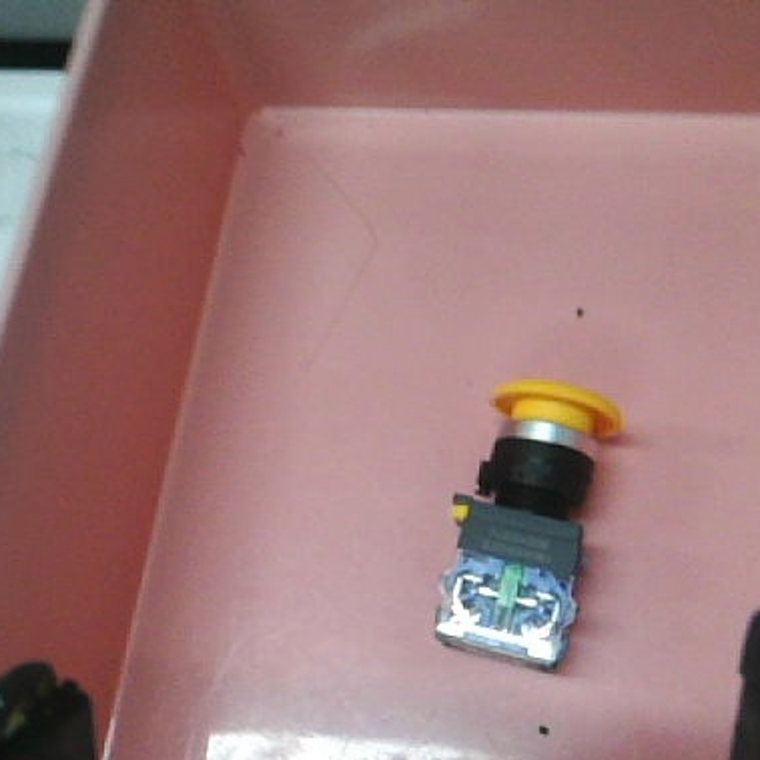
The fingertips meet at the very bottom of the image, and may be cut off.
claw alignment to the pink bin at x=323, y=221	3 centimetres left; 3 centimetres up
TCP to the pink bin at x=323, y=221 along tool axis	25 centimetres
